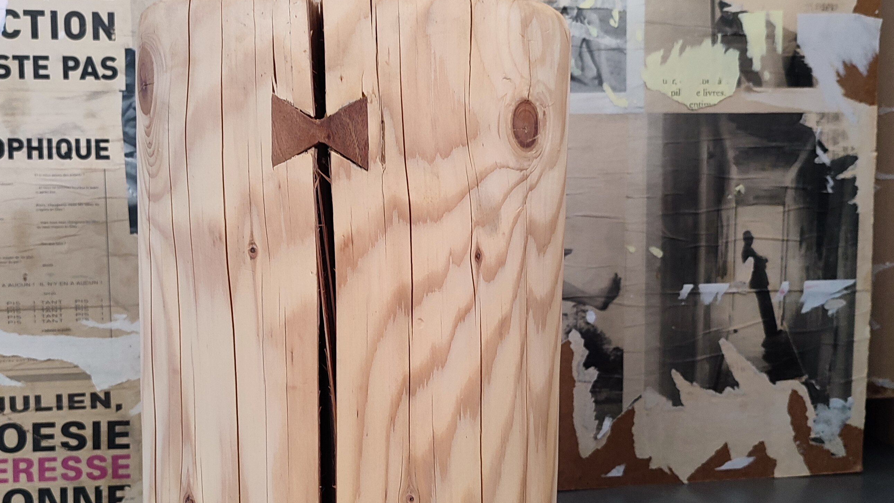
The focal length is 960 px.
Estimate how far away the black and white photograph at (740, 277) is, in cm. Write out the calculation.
Edges: (726, 113), (726, 388)
Real span ~ 31.0 cm
Span in pixels = 388 - 113 = 275 px
Distance = focal length * real span / span in pixels = 960 * 31.0 / 275 = 108.2 cm
